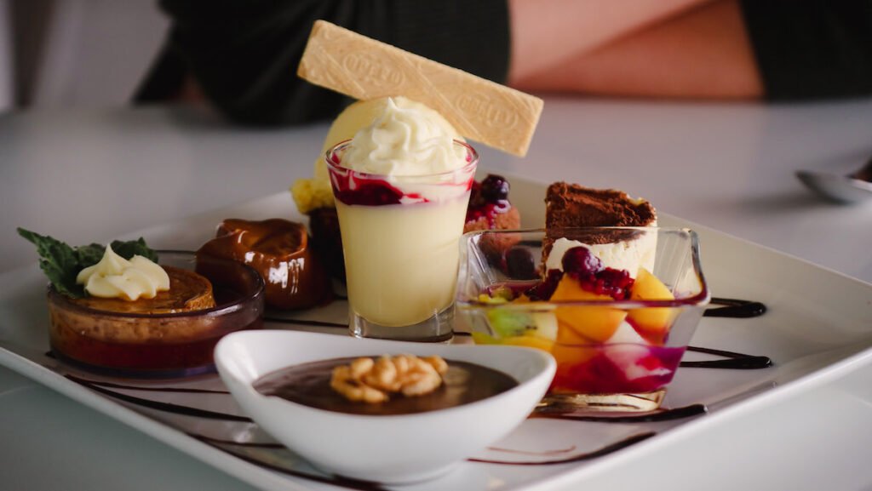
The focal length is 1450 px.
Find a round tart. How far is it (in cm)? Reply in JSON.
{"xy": [159, 321], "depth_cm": 48.2}
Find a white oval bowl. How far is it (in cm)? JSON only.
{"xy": [379, 435], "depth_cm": 40.0}
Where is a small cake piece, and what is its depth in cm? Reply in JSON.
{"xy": [274, 259], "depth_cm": 55.1}
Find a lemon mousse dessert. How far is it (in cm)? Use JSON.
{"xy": [402, 221], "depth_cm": 50.3}
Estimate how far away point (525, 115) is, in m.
0.564
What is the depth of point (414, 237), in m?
0.507
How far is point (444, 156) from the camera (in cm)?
50.5
